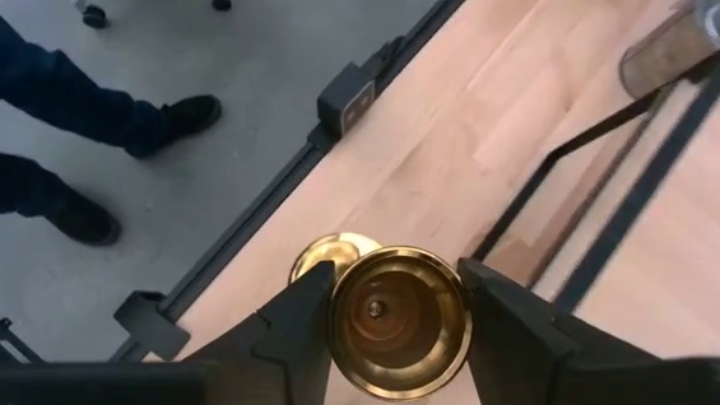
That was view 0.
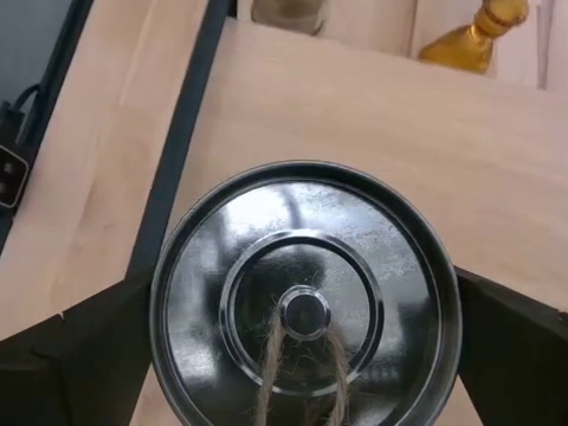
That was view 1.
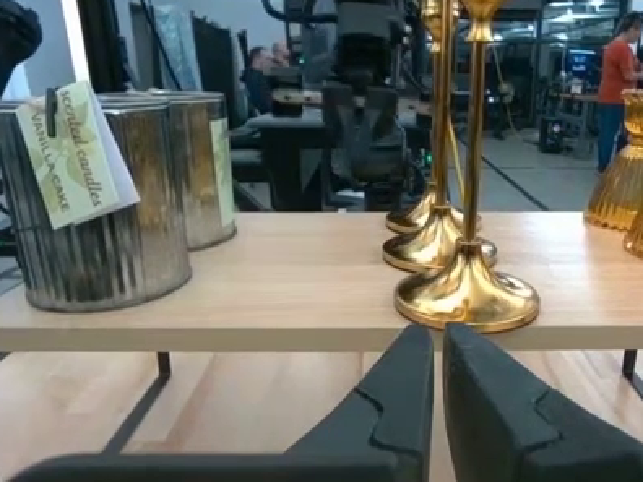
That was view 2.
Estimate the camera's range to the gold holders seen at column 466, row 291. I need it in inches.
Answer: Around 8.8 inches
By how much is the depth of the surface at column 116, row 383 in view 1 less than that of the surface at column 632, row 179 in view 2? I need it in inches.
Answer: 10.2 inches
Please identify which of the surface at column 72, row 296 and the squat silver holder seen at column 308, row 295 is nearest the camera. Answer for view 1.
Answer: The squat silver holder seen at column 308, row 295
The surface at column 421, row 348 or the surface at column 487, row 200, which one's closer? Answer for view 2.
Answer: The surface at column 421, row 348
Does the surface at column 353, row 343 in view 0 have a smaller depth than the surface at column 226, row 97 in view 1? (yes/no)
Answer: Yes
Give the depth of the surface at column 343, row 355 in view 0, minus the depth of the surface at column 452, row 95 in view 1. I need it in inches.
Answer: -5.6 inches
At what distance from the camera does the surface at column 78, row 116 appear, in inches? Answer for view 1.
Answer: Around 14.0 inches
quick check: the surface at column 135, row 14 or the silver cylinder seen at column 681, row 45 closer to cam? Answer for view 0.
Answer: The silver cylinder seen at column 681, row 45
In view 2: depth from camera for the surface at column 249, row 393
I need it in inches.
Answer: Around 17.4 inches
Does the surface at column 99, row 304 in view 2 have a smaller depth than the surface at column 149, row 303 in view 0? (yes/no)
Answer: Yes
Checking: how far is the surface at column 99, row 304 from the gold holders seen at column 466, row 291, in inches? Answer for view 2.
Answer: Around 6.5 inches
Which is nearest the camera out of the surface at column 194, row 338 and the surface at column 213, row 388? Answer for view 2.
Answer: The surface at column 194, row 338
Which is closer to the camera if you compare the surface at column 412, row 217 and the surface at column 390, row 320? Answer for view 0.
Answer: The surface at column 390, row 320
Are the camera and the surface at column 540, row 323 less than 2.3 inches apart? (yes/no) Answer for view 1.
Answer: No
